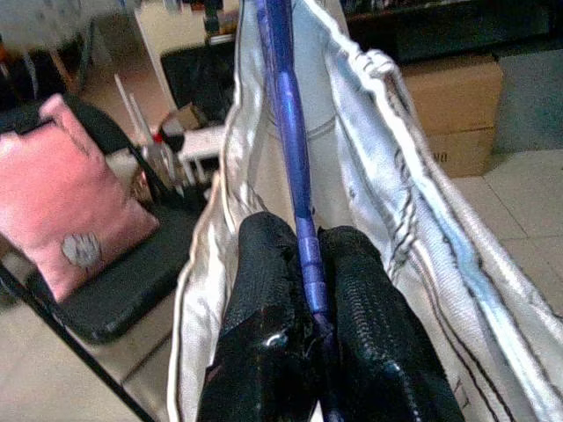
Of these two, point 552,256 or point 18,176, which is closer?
point 18,176

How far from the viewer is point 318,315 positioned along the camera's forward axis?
67mm

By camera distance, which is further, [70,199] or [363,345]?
[70,199]

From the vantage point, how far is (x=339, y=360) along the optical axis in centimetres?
6.4

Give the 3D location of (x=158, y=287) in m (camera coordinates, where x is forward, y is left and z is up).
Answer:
(0.785, 0.271, -0.176)

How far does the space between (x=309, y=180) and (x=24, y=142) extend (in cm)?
87.5

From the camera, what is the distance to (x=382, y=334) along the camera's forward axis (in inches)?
2.26

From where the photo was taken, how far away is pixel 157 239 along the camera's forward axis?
90.6cm

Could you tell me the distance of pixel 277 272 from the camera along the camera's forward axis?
70mm

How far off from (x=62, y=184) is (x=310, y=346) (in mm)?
881

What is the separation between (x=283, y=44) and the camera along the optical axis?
0.088 m

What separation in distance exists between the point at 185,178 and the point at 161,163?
0.079 meters

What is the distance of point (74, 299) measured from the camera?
803mm

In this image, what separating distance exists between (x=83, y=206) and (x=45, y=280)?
8.23 inches

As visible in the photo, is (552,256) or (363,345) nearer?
(363,345)

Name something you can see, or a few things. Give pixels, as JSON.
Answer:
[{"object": "hanger", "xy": [286, 115]}]

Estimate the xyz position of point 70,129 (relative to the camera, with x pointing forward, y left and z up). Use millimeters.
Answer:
(809, 481, 178)

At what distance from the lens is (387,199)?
0.509 feet
